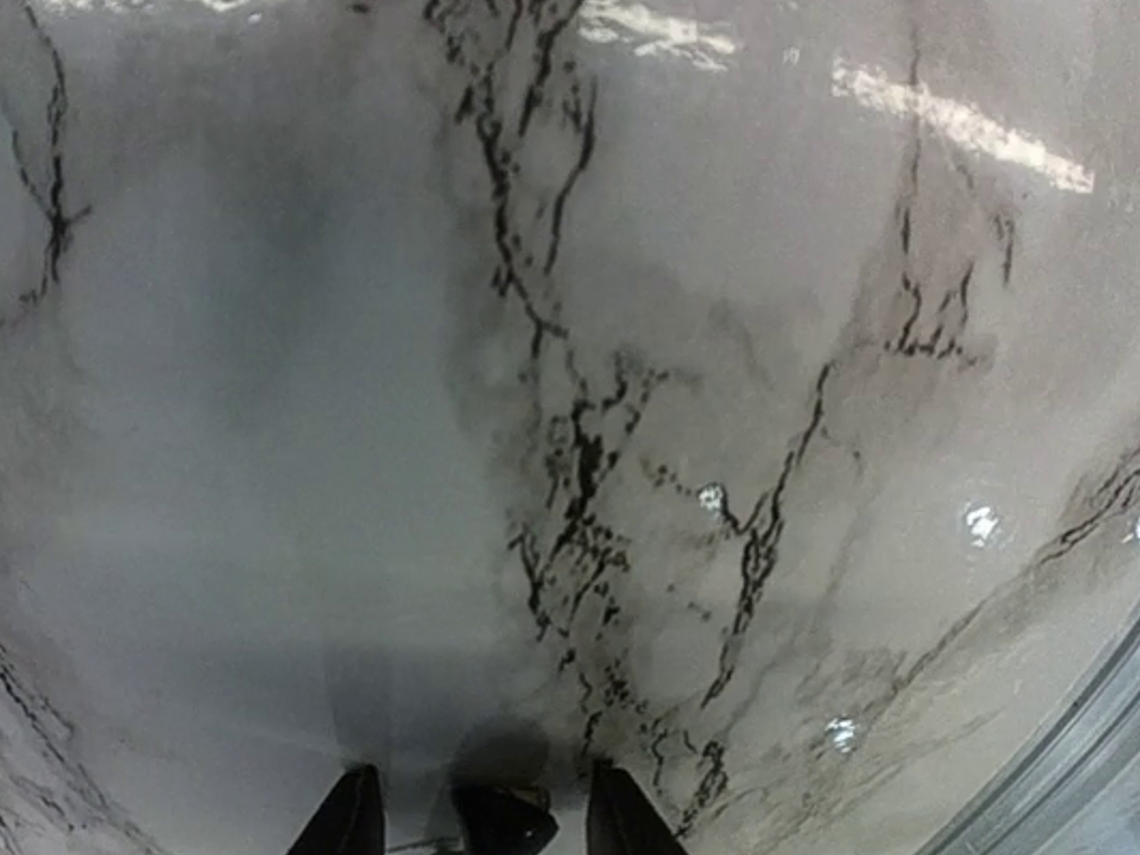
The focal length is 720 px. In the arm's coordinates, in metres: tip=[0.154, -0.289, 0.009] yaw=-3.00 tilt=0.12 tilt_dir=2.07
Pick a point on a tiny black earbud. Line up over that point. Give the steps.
Tiny black earbud: at (491, 838)
Going straight down, the gripper lands at: (485, 805)
Offset right in the image ≈ 0.001 m
Offset up in the image ≈ -0.002 m
Image right, in the arm's axes = (cos(yaw), sin(yaw)) = (cos(-3.00), sin(-3.00)) = (-0.990, -0.141)
Image up, in the arm's axes = (-sin(yaw), cos(yaw)) = (0.141, -0.990)
Move = offset right * image right + offset up * image up = 0.001 * (-0.990, -0.141) + (-0.002) * (0.141, -0.990) = (-0.001, 0.002) m
Goal = tip + move = (0.154, -0.289) + (-0.001, 0.002) = (0.153, -0.287) m
Distance to move = sqrt((-0.001)^2 + 0.002^2) = 0.002 m
Already lined up (within 0.02 m)? 0.002 < 0.02, so yes
